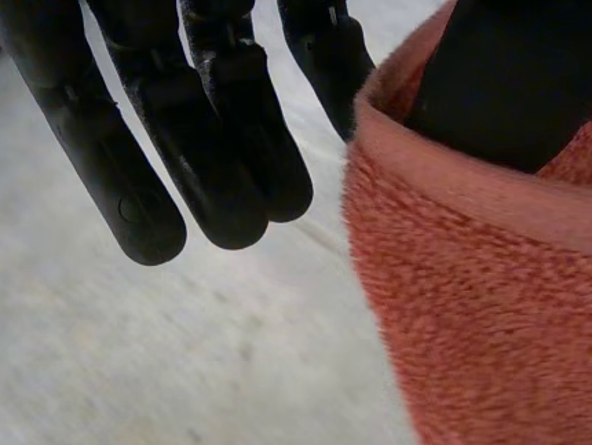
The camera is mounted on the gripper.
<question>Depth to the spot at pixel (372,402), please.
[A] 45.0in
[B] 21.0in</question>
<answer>B</answer>
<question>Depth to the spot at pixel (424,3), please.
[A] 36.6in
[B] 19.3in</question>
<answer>A</answer>
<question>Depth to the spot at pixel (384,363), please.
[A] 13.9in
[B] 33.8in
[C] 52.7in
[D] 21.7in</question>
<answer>D</answer>
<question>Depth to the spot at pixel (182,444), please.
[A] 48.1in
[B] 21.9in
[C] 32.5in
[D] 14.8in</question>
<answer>B</answer>
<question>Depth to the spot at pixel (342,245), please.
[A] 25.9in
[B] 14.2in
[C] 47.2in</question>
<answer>A</answer>
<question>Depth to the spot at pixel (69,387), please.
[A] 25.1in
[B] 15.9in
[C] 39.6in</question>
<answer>A</answer>
